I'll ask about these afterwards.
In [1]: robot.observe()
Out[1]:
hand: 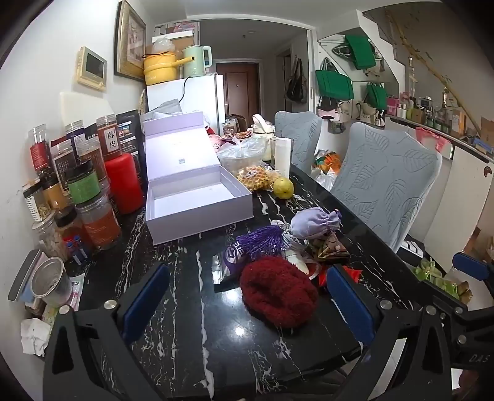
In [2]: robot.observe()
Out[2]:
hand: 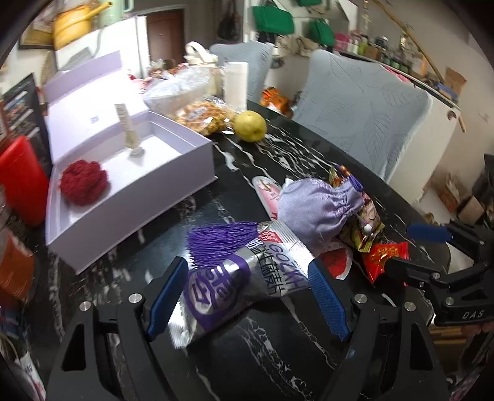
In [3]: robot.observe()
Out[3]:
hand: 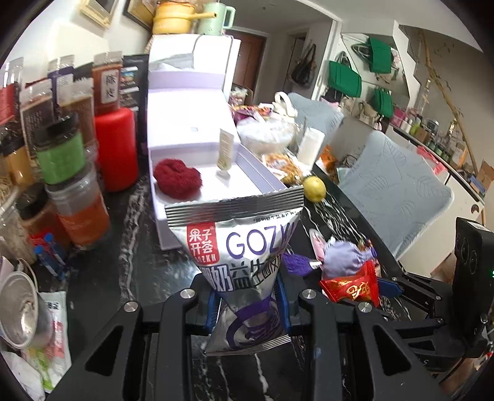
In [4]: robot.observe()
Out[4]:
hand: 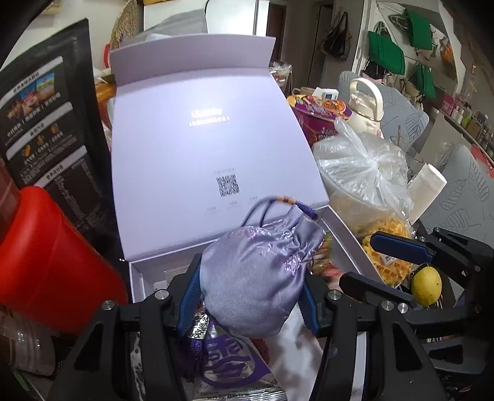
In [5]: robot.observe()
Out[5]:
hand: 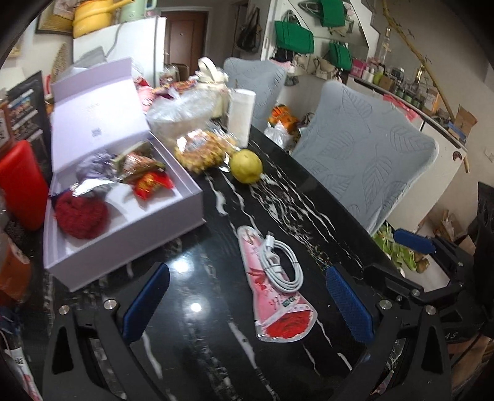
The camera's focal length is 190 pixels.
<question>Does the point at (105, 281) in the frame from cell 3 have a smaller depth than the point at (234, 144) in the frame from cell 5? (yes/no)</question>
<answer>Yes.</answer>
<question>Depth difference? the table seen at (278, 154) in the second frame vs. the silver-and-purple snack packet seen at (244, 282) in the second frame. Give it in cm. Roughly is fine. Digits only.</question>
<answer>17</answer>
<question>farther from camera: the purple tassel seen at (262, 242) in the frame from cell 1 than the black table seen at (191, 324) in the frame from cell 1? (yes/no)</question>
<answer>Yes.</answer>
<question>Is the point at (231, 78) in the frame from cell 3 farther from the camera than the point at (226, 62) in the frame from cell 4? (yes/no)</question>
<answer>Yes.</answer>
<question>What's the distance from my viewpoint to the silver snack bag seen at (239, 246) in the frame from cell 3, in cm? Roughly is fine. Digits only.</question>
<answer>8</answer>
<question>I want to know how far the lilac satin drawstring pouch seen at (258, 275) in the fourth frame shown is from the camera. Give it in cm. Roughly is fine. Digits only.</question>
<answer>8</answer>
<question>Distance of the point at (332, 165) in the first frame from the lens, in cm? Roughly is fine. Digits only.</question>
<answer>201</answer>
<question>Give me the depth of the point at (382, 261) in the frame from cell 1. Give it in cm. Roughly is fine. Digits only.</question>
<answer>27</answer>
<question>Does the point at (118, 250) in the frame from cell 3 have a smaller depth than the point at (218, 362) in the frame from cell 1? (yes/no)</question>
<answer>No.</answer>
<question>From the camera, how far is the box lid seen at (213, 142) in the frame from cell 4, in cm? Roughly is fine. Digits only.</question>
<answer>18</answer>
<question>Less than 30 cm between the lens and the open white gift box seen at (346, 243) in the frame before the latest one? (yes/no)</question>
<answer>Yes.</answer>
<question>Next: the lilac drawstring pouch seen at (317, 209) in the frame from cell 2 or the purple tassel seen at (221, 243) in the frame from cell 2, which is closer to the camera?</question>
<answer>lilac drawstring pouch</answer>
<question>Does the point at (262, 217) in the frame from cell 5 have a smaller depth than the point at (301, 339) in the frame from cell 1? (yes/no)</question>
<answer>No.</answer>
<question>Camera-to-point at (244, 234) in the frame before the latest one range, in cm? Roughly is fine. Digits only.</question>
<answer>10</answer>
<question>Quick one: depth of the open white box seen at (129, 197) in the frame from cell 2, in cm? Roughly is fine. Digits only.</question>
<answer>17</answer>
